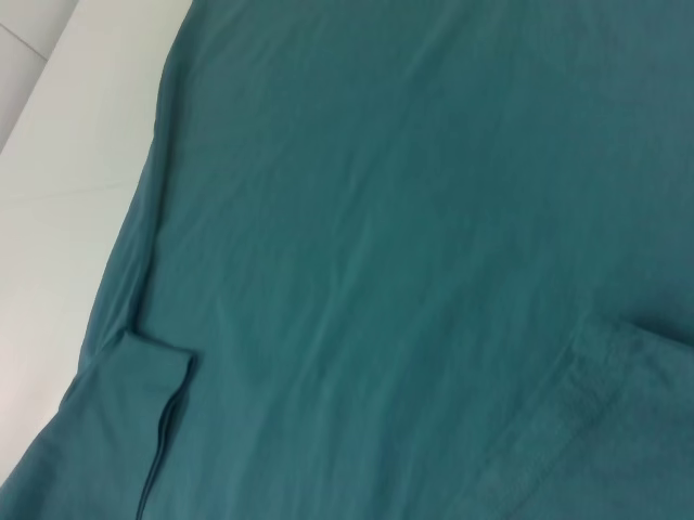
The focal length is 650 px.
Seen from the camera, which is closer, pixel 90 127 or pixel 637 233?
pixel 637 233

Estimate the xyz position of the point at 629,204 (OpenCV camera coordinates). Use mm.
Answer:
(129, -27, 310)

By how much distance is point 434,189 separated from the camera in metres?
0.381

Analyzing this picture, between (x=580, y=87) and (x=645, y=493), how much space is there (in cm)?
21.2

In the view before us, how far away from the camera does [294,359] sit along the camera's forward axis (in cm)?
38.0

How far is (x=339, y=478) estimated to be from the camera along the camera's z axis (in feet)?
1.076

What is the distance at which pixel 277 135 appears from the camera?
0.493 meters

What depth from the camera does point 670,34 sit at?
34.2 cm

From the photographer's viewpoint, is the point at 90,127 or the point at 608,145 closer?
the point at 608,145

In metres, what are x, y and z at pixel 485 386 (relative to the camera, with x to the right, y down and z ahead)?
(0.061, 0.058, 0.307)

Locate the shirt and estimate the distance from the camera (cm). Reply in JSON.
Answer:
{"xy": [412, 248], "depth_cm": 37.0}

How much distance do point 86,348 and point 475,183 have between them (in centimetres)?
31.2

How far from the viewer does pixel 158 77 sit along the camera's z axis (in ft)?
2.145

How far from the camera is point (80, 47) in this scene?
80.0cm

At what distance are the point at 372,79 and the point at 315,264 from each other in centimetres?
14.5

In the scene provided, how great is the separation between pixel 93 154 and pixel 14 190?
13.5 centimetres

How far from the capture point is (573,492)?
0.265 m

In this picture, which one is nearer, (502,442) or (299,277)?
(502,442)
